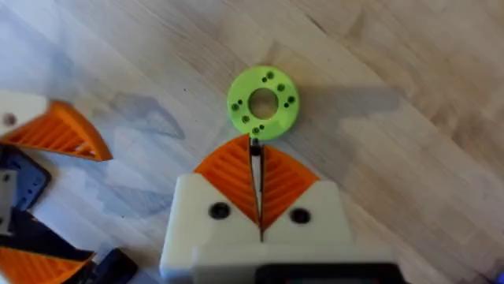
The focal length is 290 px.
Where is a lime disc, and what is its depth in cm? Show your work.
Location: (264, 102)
Opposite edges: (263, 66), (263, 139)
Apparent size = 139 - 66 = 73 px
True size ≈ 8.8 cm
Distance from the camera = focal length × true size / apparent size = 290 × 8.8 / 73 = 35.0 cm
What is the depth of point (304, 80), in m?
0.363
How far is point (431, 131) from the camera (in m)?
0.364
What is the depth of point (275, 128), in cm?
35.5
